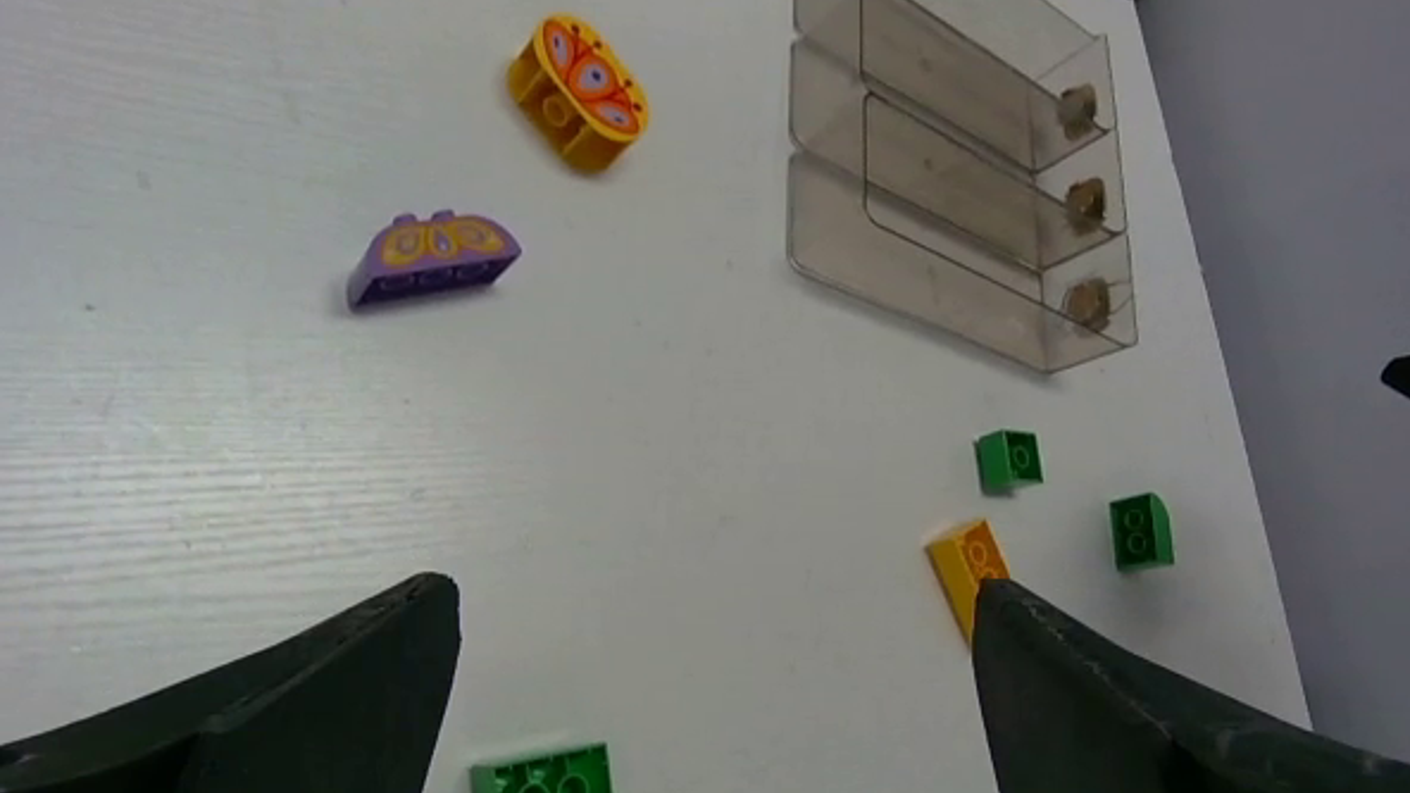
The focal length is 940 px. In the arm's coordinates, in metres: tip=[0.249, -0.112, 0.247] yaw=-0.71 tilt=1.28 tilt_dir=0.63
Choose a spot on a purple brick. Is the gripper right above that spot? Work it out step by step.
Purple brick: at (429, 258)
Where the gripper would land: (327, 704)
Offset right in the picture ~ 0.006 m
Offset up in the picture ~ 0.162 m
Picture right, in the arm's axes = (cos(yaw), sin(yaw)) = (cos(-0.71), sin(-0.71)) = (0.758, -0.652)
Picture up, in the arm's axes = (-sin(yaw), cos(yaw)) = (0.652, 0.758)
Move = offset right * picture right + offset up * picture up = 0.006 * (0.758, -0.652) + 0.162 * (0.652, 0.758) = (0.110, 0.119) m
New position = tip + move = (0.249, -0.112) + (0.110, 0.119) = (0.359, 0.007) m
Distance to move = sqrt(0.110**2 + 0.119**2) = 0.162 m
Lined up (within 0.02 m)? 0.162 >= 0.02, so no
